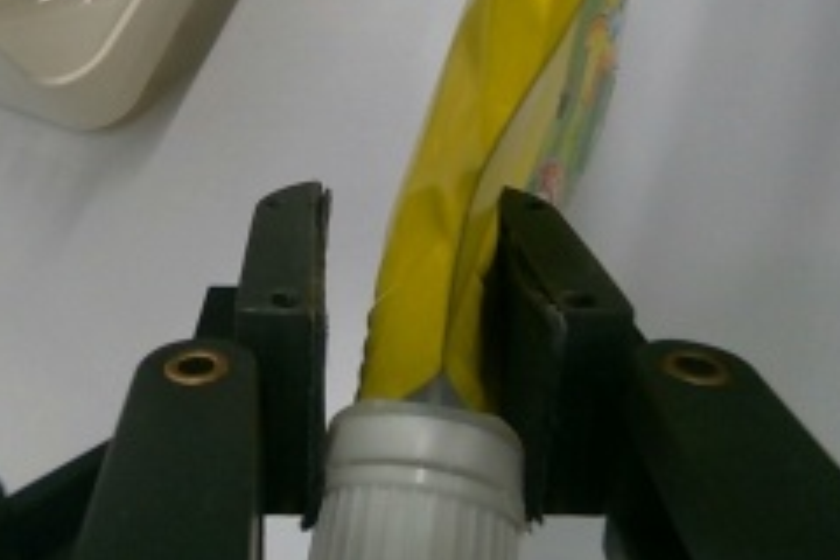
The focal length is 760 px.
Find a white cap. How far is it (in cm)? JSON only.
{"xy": [414, 554], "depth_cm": 7.0}
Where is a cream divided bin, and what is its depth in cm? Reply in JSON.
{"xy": [43, 33], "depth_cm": 32.5}
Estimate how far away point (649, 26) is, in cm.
30.4
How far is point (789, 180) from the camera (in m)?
0.28
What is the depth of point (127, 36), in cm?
27.5
